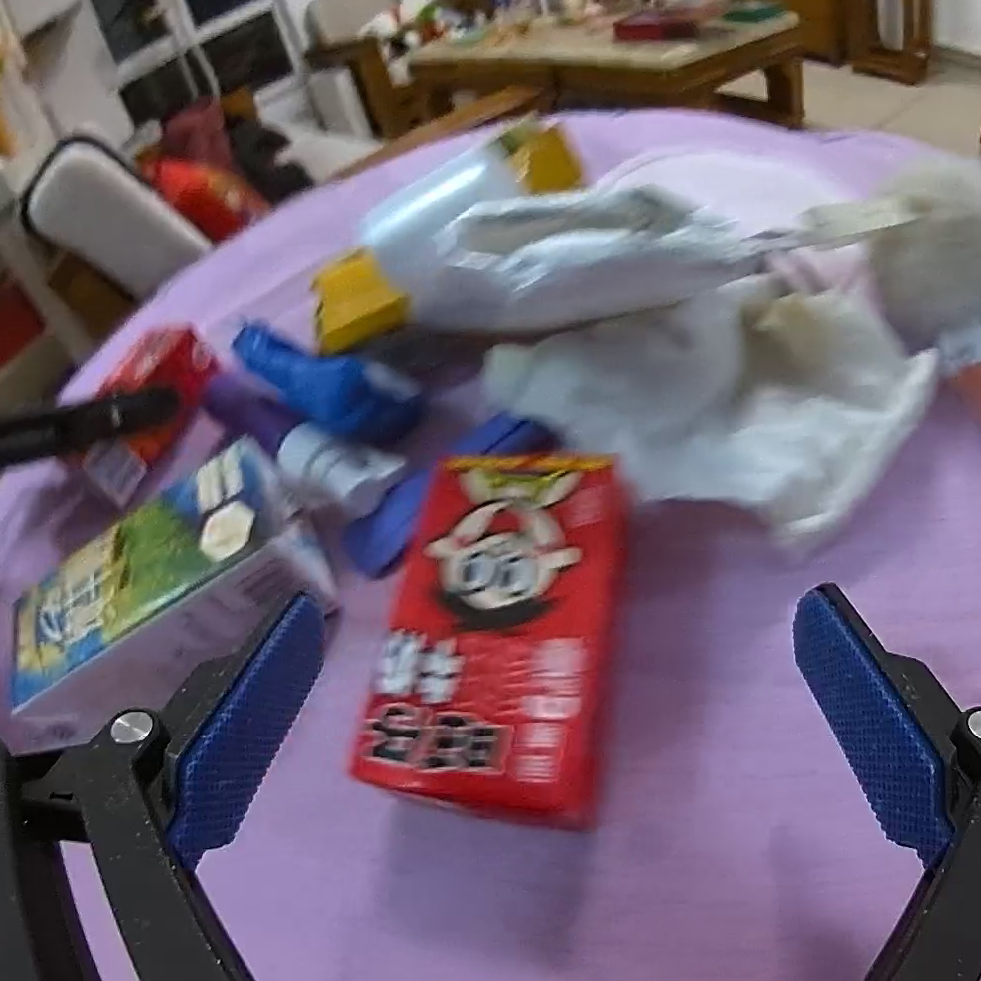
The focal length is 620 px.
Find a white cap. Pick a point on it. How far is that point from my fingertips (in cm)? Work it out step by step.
Where the fingertips would meet: at (557, 606), depth ~ 12.9 cm
White cap: at (346, 475), depth ~ 18.0 cm
Forward = object depth - fingertip depth = 18.0 - 12.9 = 5.1 cm
Right of the fingertips ~ -6.3 cm
Down from the fingertips ~ -2.4 cm
Straight-line distance = sqrt(forward**2 + right**2 + down**2) = sqrt(5.1**2 + (-6.3)**2 + (-2.4)**2) = 8.5 cm
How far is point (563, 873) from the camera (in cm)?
11.3
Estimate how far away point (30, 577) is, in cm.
20.7
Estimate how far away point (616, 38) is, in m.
1.655
